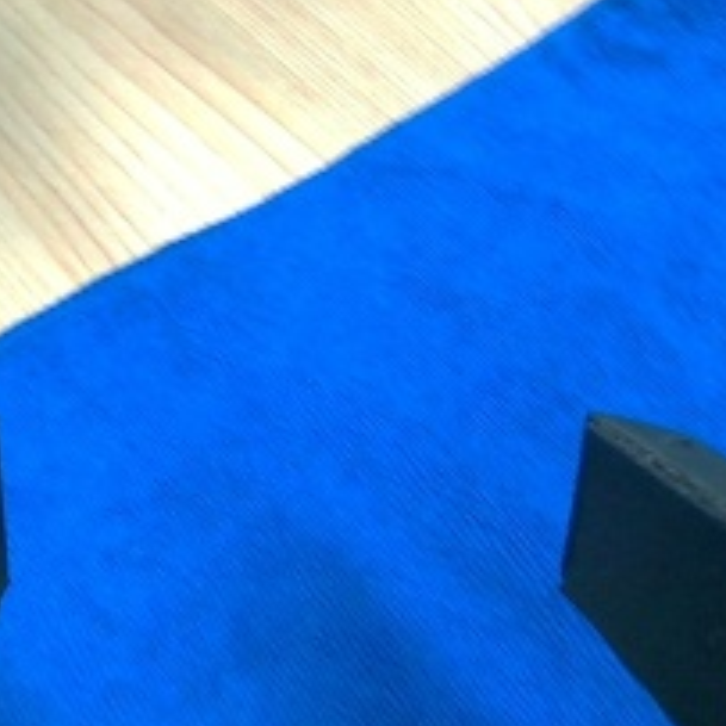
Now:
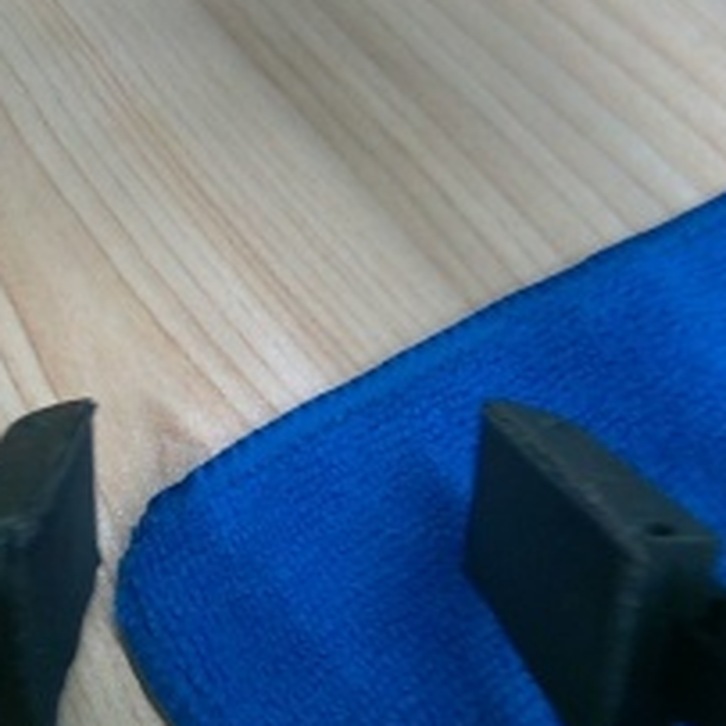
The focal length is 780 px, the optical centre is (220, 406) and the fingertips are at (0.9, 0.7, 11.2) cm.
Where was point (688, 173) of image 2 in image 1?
[250, 177]
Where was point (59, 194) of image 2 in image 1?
out of view
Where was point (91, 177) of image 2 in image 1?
out of view
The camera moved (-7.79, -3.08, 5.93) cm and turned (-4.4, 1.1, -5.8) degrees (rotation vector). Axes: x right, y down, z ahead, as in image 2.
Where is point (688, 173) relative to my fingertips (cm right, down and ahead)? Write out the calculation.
In image 1: (250, 177)
Lens distortion: small
With the camera's turn undone = (250, 177) rotated by (4.4, -1.1, 5.8) degrees = (262, 114)
Parallax in x = 262 - 688 = -426 px
Pixels from centre = 262 - 220 = 42 px
Depth = (focal length × move right - pixels from centre × move ahead) / parallax = (780 × (-7.79) - 42 × 5.93) / (-426) = (-6076.2 - 249.06) / (-426) = -6325.26 / (-426) = 14.8 cm
Right of the camera = (x - centre x) × depth / focal length = (688 - 220) × 14.8 / 780 = 8.9 cm
Down from the camera = (y - centre y) × depth / focal length = (173 - 406) × 14.8 / 780 = -4.4 cm
Offset = (right, down, depth) - fingertips = (8.9, -4.4, 14.8) - (0.9, 0.7, 11.2) = (8.0, -5.1, 3.6) cm
Between the fingers? no
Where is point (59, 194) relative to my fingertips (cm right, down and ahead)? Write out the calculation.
In image 1: out of view, so can't triangulate
Depth ≈ 14.2 cm
Right of the camera = (x - centre x) × depth / focal length = (59 - 220) × 14.2 / 780 = -2.9 cm
Down from the camera = (y - centre y) × depth / focal length = (194 - 406) × 14.2 / 780 = -3.9 cm
Offset = (right, down, depth) - fingertips = (-2.9, -3.9, 14.2) - (0.9, 0.7, 11.2) = (-3.8, -4.6, 3.0) cm
Between the fingers? no
